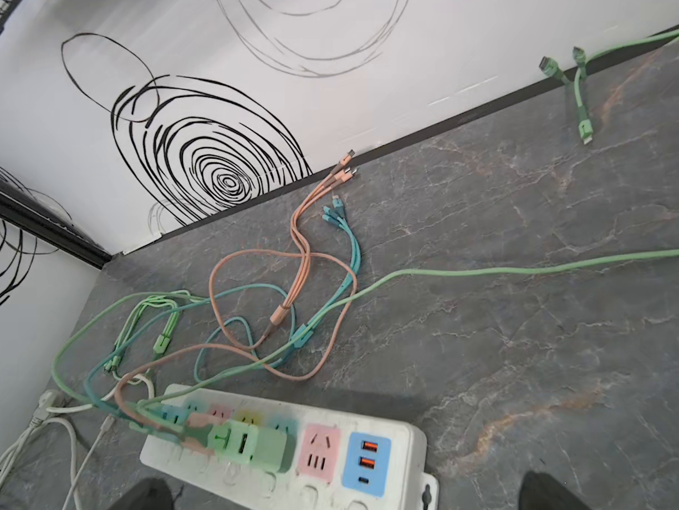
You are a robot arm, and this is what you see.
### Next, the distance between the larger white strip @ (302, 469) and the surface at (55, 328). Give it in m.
roughly 0.729 meters

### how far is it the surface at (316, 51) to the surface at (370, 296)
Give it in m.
roughly 0.260 meters

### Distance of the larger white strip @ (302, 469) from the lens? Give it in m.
roughly 0.272 meters

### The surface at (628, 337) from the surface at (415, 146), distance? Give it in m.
roughly 0.273 meters

